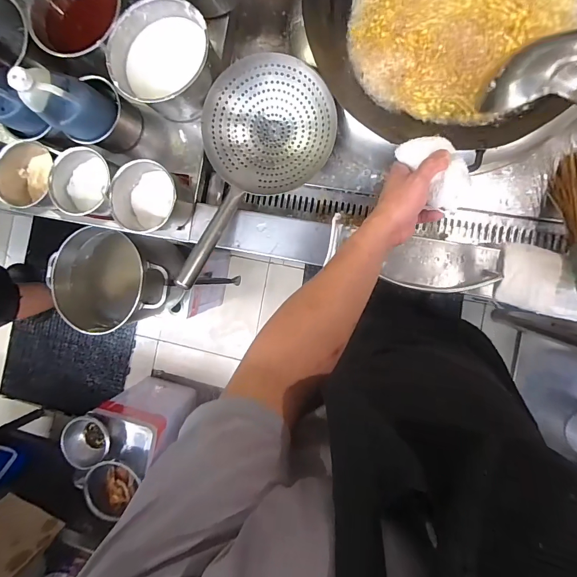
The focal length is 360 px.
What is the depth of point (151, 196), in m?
0.594
